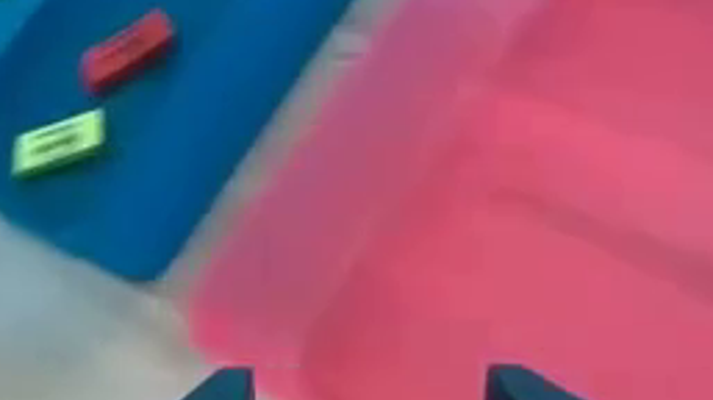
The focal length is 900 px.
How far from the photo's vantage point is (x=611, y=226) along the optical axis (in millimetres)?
328

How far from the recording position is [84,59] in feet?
1.459

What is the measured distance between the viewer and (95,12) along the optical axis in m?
0.459

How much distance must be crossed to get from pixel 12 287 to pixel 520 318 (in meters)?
0.225

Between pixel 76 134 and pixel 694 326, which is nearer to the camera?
pixel 694 326

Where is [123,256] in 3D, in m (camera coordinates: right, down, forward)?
(-0.093, 0.023, 0.354)

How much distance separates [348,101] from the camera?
313mm

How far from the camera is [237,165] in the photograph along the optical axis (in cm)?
39.0

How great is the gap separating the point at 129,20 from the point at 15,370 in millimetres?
182

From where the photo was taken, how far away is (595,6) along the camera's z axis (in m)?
0.374

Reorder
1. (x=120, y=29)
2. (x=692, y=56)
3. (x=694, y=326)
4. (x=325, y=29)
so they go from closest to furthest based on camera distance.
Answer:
(x=694, y=326)
(x=692, y=56)
(x=325, y=29)
(x=120, y=29)

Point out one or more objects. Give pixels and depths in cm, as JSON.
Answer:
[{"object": "yellow-green eraser", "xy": [59, 143], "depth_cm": 41.6}]

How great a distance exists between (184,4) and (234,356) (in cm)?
20.9

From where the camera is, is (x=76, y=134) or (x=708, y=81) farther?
(x=76, y=134)

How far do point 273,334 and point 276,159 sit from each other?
0.086m

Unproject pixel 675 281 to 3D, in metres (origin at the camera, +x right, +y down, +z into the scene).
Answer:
(0.108, 0.028, 0.312)

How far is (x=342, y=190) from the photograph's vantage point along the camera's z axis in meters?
0.332

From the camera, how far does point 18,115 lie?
0.441m
